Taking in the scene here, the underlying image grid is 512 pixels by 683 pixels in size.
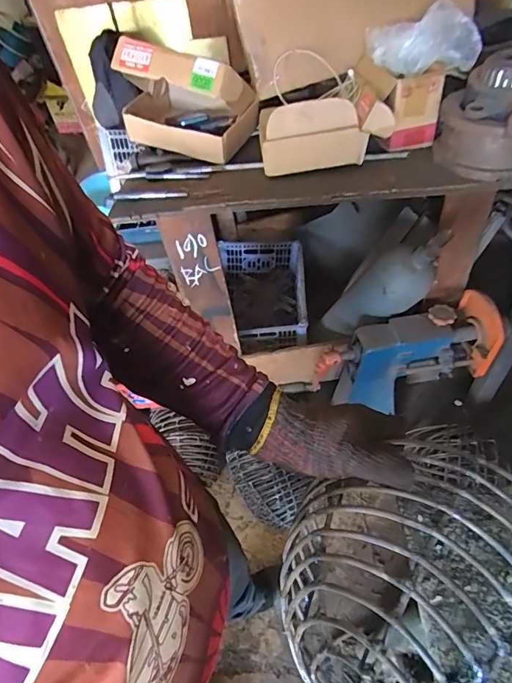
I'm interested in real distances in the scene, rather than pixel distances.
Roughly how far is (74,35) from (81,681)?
1.941 metres

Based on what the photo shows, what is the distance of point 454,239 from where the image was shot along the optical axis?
99.6 cm

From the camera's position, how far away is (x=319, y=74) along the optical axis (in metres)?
1.057

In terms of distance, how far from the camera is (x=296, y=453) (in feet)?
1.174

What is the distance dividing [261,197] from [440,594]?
0.786 metres

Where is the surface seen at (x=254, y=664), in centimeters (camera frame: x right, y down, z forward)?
(-0.4, 80.1, 97.3)

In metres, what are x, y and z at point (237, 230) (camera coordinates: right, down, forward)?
(-0.078, -0.470, 1.865)

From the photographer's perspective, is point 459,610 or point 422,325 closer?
point 459,610

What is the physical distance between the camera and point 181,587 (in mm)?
237

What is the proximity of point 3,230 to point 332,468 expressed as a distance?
0.933 feet

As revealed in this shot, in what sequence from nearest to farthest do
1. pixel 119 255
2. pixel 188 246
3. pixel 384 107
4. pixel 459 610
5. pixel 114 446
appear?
1. pixel 114 446
2. pixel 459 610
3. pixel 119 255
4. pixel 384 107
5. pixel 188 246

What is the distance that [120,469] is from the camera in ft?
0.798

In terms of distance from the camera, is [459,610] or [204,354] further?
[204,354]

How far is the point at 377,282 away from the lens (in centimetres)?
105.6

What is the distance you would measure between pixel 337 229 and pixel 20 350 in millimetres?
1605

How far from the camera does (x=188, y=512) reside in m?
0.266

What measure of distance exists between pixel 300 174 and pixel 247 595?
977 mm

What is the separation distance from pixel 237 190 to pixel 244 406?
717mm

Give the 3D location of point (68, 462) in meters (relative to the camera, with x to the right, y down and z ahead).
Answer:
(-0.100, 0.065, 0.222)

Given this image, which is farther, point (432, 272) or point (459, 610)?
point (432, 272)

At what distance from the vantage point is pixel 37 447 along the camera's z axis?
0.699 feet

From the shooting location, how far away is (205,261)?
103.9cm

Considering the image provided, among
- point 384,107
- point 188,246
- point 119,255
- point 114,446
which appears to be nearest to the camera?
point 114,446
